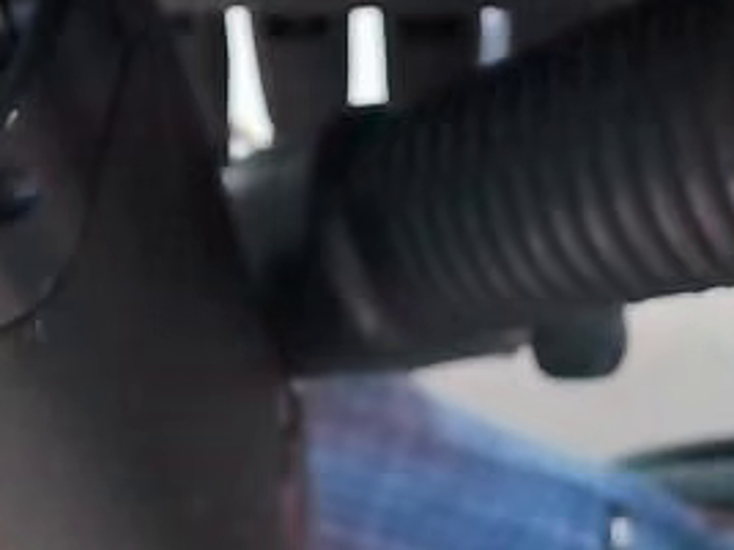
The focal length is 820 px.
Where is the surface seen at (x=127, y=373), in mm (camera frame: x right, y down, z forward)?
(-18, 7, 62)

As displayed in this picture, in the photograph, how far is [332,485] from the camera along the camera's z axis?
0.163 meters

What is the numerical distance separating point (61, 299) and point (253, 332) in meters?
0.023

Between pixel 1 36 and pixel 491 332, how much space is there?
48 mm

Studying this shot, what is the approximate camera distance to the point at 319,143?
0.081m

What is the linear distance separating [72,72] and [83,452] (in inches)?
1.13

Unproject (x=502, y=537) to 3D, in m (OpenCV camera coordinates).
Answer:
(0.031, 0.061, 0.192)

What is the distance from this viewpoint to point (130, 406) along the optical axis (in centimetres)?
6.3

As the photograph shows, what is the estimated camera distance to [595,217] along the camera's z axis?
0.066 metres

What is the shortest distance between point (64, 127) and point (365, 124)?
33 mm

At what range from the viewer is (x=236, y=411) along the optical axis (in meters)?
0.073

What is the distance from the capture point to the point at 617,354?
12.4 centimetres

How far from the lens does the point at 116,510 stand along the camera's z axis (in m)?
0.067

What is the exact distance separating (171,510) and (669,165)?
1.93 inches

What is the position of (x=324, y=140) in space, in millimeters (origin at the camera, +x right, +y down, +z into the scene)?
(-4, -13, 81)

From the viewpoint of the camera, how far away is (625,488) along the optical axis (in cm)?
22.4

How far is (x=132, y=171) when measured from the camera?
60mm

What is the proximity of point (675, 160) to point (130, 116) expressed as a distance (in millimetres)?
40
